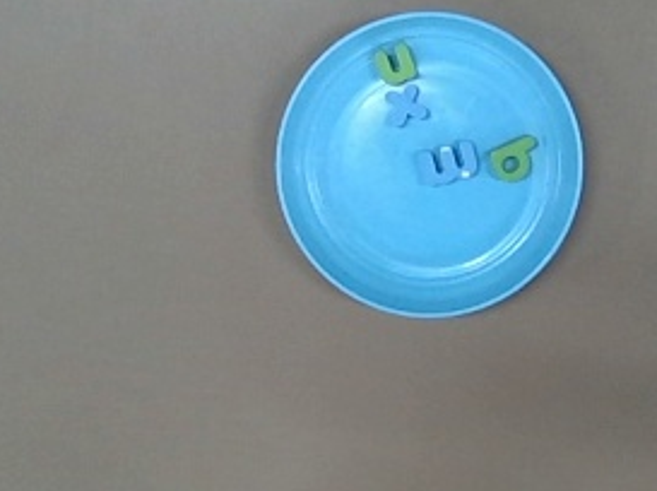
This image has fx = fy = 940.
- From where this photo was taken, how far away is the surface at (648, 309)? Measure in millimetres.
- Estimated at 627 millimetres.
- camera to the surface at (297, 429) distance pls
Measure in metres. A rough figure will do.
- Depth: 0.68 metres.
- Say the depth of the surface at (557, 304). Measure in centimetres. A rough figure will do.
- Looks like 63 centimetres.
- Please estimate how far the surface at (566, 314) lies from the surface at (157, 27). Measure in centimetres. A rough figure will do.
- Around 34 centimetres, point to point.
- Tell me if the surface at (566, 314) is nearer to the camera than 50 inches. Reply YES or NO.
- YES
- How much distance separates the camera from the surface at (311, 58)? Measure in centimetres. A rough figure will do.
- Depth: 63 centimetres.
